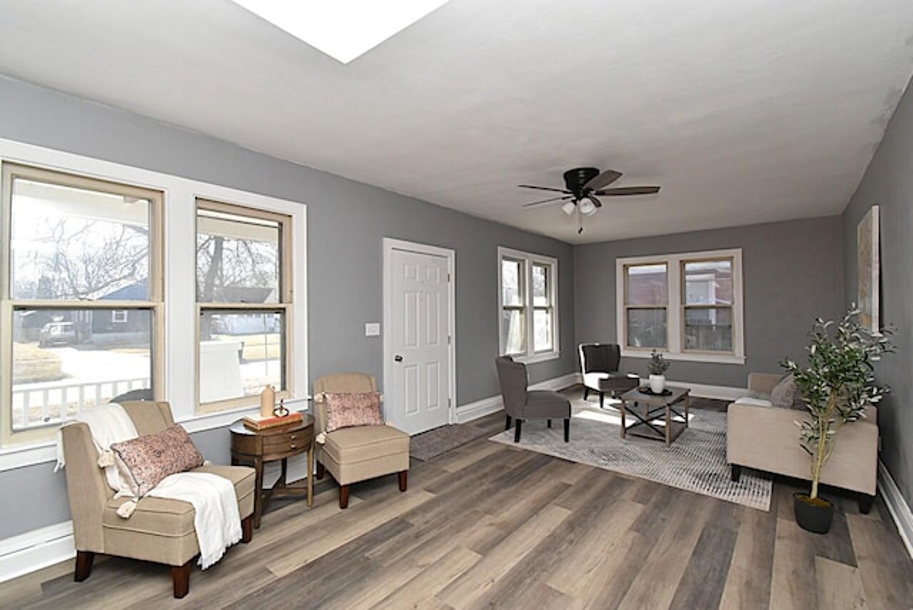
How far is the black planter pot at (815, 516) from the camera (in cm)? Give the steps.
Endpoints: (808, 494), (808, 532)
Real size: about 23.5 cm
Apparent size = 532 - 494 = 38 px
Focal length: about 420 px
Distance from the camera = focal length * real size / apparent size = 420 * 23.5 / 38 = 259.7 cm
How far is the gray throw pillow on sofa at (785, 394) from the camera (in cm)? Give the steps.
Endpoints: (769, 398), (803, 398)
Real size: about 25.7 cm
Apparent size = 803 - 769 = 34 px
Distance from the camera = focal length * real size / apparent size = 420 * 25.7 / 34 = 317.5 cm
